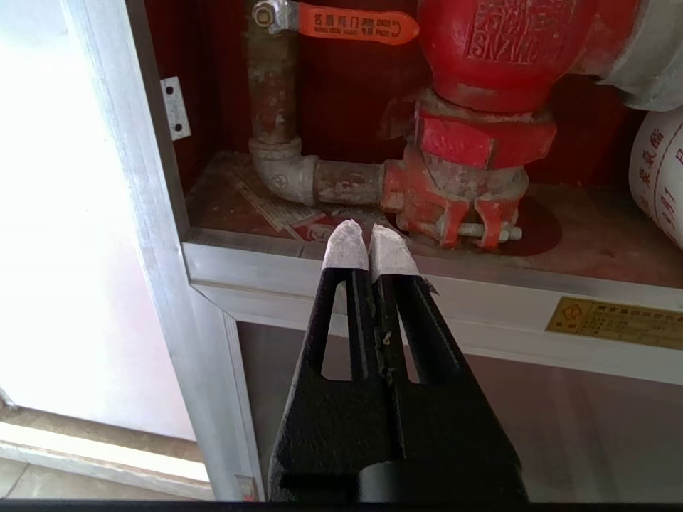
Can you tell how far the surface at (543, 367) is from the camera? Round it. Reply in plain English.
Relative to the camera, the surface at (543, 367) sits at a depth of 35 centimetres.
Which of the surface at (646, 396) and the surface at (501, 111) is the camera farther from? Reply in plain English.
For the surface at (646, 396) versus the surface at (501, 111), the deeper object is the surface at (646, 396).
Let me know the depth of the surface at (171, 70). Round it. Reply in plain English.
The surface at (171, 70) sits 29 centimetres from the camera.
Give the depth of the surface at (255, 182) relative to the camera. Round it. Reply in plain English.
The camera's distance to the surface at (255, 182) comes out to 41 centimetres.
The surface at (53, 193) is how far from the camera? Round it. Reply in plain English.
The camera is separated from the surface at (53, 193) by 61 centimetres.
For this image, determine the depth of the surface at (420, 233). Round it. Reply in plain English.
In this image, the depth of the surface at (420, 233) is roughly 35 centimetres.
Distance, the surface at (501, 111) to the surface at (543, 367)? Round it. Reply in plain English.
Straight-line distance, the surface at (501, 111) to the surface at (543, 367): 19 centimetres.
